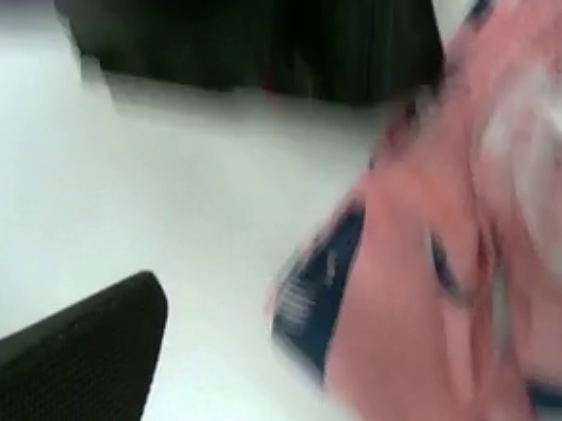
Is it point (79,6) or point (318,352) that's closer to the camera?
point (79,6)
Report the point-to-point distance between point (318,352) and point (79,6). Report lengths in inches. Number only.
6.3
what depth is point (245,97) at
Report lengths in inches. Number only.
8.0
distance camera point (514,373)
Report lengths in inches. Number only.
10.2
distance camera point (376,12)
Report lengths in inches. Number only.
7.0
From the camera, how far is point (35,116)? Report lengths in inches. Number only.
15.1
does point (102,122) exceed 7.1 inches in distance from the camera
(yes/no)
Yes.
